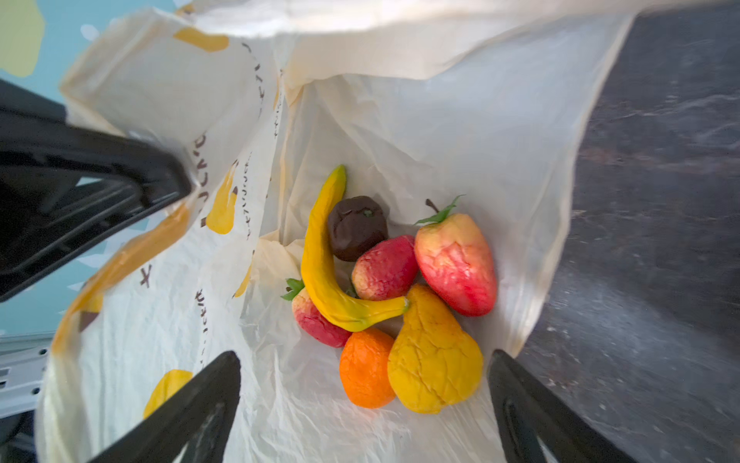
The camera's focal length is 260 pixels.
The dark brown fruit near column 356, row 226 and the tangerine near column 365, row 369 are 11.6 cm apart.
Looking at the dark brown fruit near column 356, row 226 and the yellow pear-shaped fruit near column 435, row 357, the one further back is the dark brown fruit.
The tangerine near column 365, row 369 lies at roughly 22.0 cm from the camera.
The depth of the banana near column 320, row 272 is 24.5 cm.
